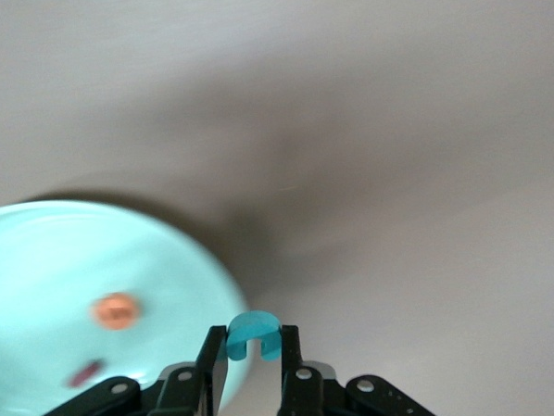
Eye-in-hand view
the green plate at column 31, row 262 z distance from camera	21.2 centimeters
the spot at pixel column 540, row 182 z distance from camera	24.4 centimeters
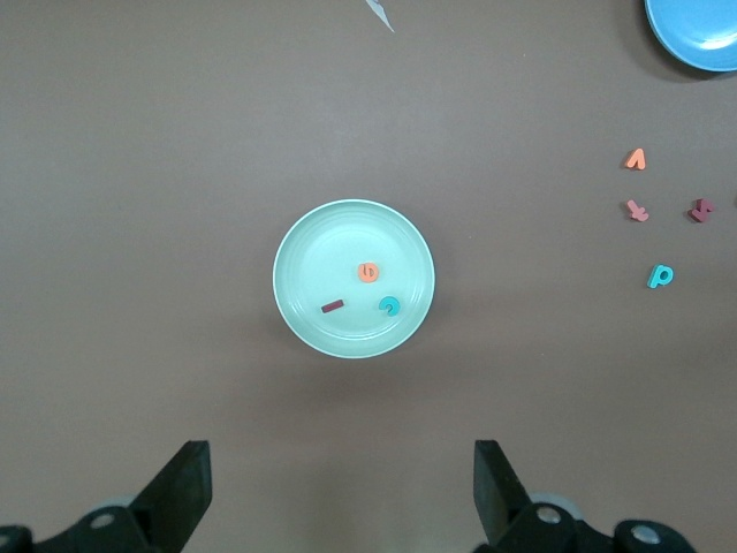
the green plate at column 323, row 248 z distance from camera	55.7 centimeters
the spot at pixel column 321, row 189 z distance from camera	55.1 centimeters
